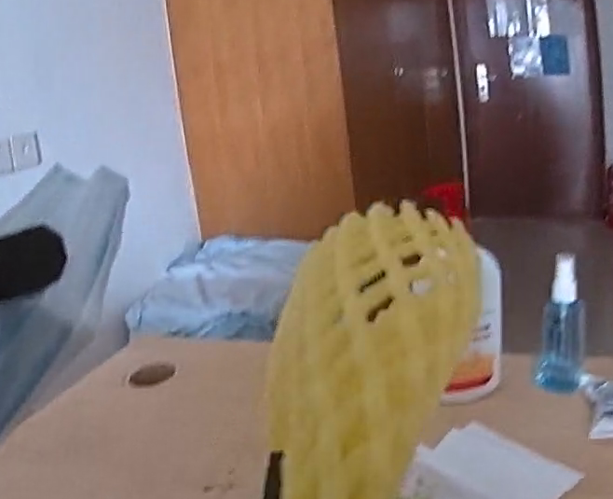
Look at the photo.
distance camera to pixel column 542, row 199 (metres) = 3.9
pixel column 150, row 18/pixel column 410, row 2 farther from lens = pixel column 410, row 2
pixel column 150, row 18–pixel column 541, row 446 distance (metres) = 1.8
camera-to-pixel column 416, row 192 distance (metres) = 2.6
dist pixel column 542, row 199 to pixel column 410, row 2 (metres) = 1.9
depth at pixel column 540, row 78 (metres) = 3.6
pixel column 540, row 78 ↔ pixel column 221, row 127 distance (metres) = 2.7
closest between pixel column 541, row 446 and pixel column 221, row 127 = pixel column 541, row 446
